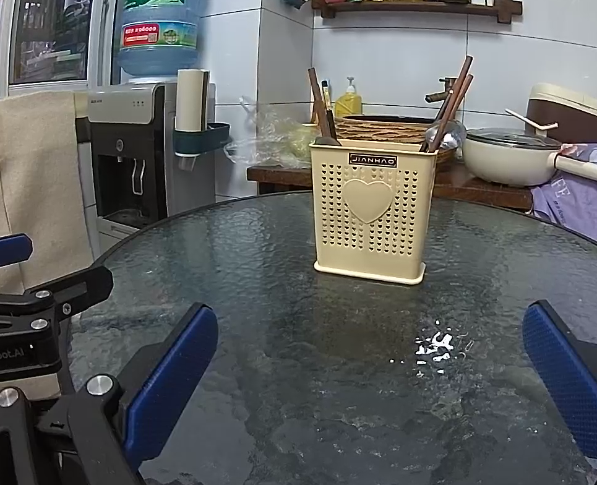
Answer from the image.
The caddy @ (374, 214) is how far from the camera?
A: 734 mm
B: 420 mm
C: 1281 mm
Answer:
B: 420 mm
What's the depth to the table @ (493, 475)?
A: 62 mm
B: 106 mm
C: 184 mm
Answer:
C: 184 mm
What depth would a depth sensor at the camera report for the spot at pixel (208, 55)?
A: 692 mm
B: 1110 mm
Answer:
B: 1110 mm
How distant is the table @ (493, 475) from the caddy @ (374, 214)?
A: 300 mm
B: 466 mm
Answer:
A: 300 mm
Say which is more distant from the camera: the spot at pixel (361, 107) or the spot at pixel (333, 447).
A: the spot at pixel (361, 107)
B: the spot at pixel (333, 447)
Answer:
A: the spot at pixel (361, 107)
